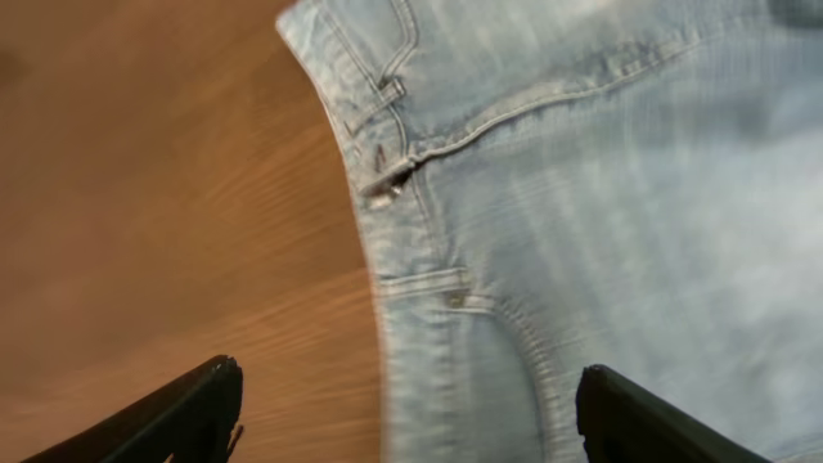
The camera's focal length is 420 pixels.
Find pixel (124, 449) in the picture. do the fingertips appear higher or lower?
higher
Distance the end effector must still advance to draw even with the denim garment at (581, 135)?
about 19.0 centimeters
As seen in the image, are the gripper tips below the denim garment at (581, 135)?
yes
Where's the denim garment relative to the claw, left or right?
right
